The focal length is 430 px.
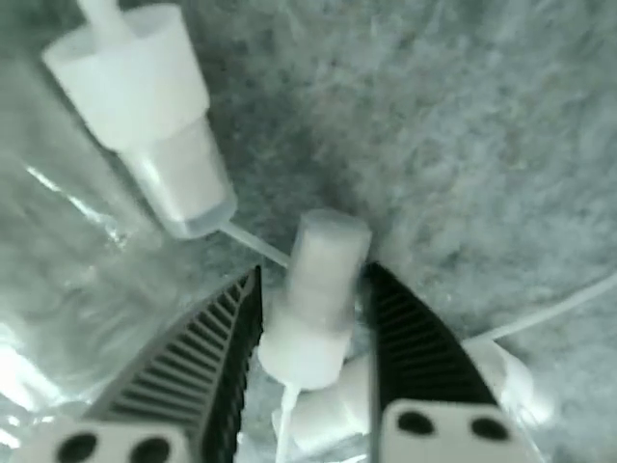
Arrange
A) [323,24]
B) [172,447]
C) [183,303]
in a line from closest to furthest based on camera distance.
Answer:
[172,447], [323,24], [183,303]

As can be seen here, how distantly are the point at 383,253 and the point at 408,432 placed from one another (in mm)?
72

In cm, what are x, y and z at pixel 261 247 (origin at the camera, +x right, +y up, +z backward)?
(-1.4, -0.4, -13.3)

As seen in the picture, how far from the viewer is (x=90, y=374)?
159 mm

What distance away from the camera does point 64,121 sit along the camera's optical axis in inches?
4.10

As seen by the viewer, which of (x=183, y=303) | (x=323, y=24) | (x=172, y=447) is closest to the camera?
(x=172, y=447)

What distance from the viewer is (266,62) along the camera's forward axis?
10.1 cm

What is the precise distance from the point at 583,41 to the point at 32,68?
130 mm

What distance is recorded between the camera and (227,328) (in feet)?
0.345

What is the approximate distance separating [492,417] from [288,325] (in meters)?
0.061

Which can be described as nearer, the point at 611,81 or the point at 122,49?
the point at 122,49

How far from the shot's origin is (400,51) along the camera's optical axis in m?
0.103

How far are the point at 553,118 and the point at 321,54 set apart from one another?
0.217 ft

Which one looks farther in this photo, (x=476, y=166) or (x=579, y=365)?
(x=579, y=365)

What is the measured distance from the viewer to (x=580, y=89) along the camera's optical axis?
0.374ft

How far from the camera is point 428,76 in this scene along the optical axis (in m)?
0.107

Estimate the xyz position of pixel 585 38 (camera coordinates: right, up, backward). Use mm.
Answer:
(68, 48, -106)

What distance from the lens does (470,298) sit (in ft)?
0.512

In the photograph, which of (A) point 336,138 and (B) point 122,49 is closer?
(B) point 122,49

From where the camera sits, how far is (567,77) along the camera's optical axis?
112 millimetres

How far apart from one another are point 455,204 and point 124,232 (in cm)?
9.8

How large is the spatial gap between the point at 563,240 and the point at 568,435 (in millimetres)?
134

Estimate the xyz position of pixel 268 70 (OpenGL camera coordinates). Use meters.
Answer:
(-0.009, 0.039, -0.103)
